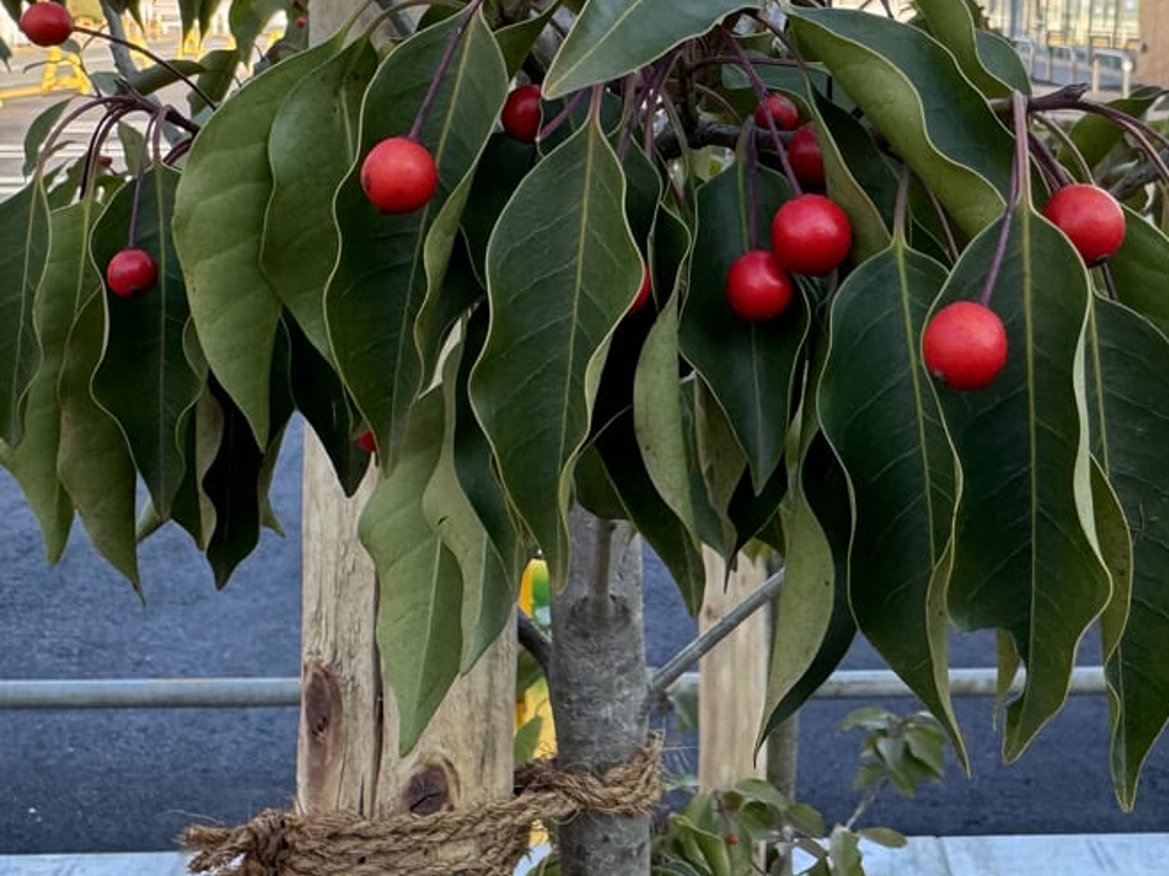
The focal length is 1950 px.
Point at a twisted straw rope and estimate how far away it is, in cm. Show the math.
Pixel: (414, 841)
Edge pixels: (196, 873), (659, 791)
Size in pixels = √((659 - 196)² + (873 - 791)²) = 470 px
Physical size ≈ 14.4 cm
Depth = focal length × physical size / size in pixels = 1950 × 14.4 / 470 = 59.7 cm
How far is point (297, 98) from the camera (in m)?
0.397
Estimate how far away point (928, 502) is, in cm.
35.5
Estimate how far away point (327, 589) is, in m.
0.608
